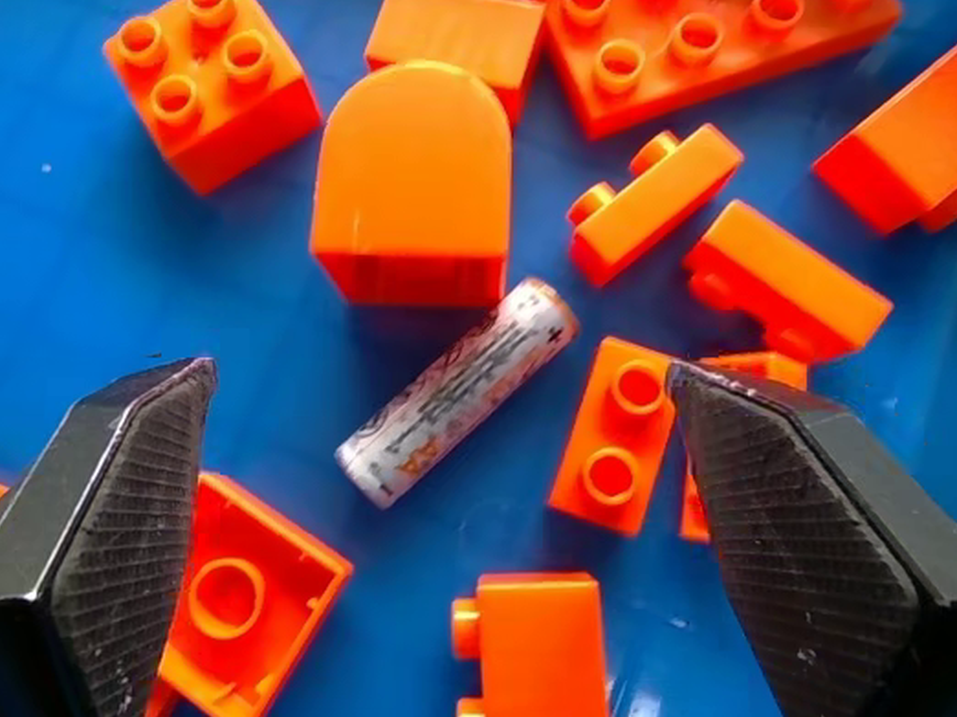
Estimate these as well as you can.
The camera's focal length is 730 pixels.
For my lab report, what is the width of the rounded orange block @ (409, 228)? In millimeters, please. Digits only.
30
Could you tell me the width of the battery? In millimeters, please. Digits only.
13
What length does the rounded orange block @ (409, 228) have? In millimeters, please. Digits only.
42
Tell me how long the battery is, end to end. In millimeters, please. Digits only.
46
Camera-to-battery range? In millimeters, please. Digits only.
120
